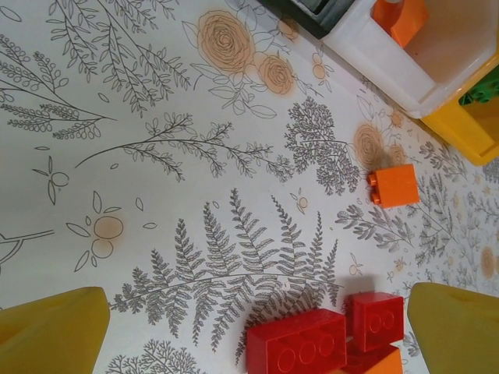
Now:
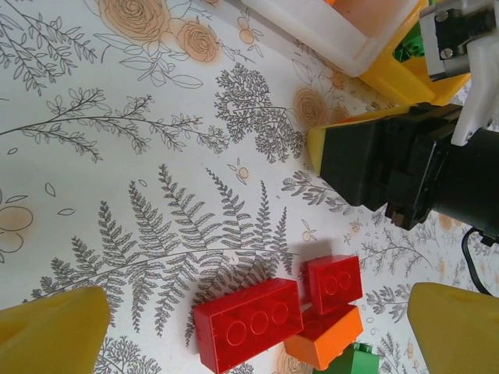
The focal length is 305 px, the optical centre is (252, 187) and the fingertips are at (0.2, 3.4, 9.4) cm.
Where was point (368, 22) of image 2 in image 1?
[436, 66]
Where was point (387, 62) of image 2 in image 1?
[452, 107]
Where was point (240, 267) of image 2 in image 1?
[290, 293]
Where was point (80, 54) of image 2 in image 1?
[177, 81]
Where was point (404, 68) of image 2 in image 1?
[466, 113]
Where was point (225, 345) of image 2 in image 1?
[276, 370]
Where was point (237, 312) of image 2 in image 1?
[288, 339]
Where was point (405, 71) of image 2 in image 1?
[466, 116]
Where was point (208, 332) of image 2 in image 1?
[262, 356]
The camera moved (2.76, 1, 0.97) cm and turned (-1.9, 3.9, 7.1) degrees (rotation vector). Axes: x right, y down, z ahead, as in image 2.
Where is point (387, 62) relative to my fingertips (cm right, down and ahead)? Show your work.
In image 1: (452, 107)
Lens distortion: small
Without the rotation = (452, 107) rotated by (1.9, -3.9, -7.1) degrees = (414, 77)
Parallax in x = 414 - 387 = 27 px
Pixels from centre = 414 - 252 = 162 px
Depth = (focal length * move right - pixels from centre * move ahead) / parallax = (305 * 2.76 - 162 * 0.97) / 27 = (841.8 - 157.14) / 27 = 684.66 / 27 = 25.4 cm
Right of the camera: about 11.4 cm
Down from the camera: about -10.5 cm
Offset = (right, down, depth) - fingertips = (11.4, -10.5, 25.4) - (0.2, 3.4, 9.4) = (11.2, -13.9, 16.0) cm
Would closing now pinch that exact spot? no
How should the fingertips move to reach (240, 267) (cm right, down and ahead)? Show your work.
In image 1: (290, 293)
Lens distortion: small
Without the rotation = (290, 293) rotated by (1.9, -3.9, -7.1) degrees = (281, 277)
Parallax in x = 281 - 240 = 41 px
Pixels from centre = 281 - 252 = 29 px
Depth = (focal length * move right - pixels from centre * move ahead) / parallax = (305 * 2.76 - 29 * 0.97) / 41 = (841.8 - 28.13) / 41 = 813.67 / 41 = 19.8 cm
Right of the camera = (x - centre x) * depth / focal length = (240 - 252) * 19.8 / 305 = -0.8 cm
Down from the camera = (y - centre y) * depth / focal length = (267 - 187) * 19.8 / 305 = 5.2 cm
Offset = (right, down, depth) - fingertips = (-0.8, 5.2, 19.8) - (0.2, 3.4, 9.4) = (-1.0, 1.8, 10.4) cm
Would closing now pinch that exact spot? no
